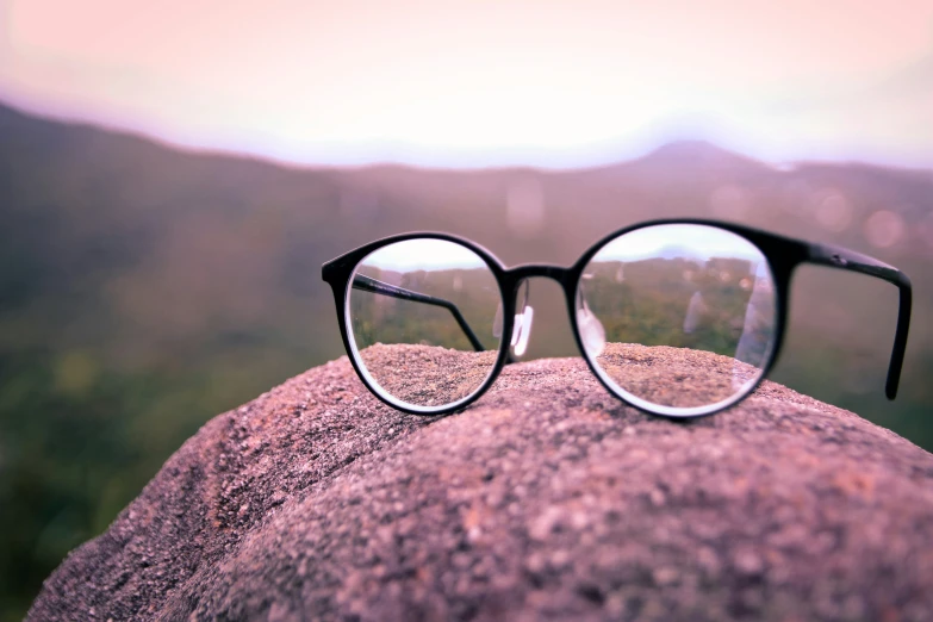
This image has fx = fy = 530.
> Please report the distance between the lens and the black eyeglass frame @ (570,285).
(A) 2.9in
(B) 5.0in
(B)
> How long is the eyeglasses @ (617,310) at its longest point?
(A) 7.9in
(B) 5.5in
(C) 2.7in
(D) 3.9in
(B)
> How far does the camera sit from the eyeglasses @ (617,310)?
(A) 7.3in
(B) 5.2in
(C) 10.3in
(B)
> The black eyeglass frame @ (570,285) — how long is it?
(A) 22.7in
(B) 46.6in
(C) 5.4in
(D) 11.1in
(C)
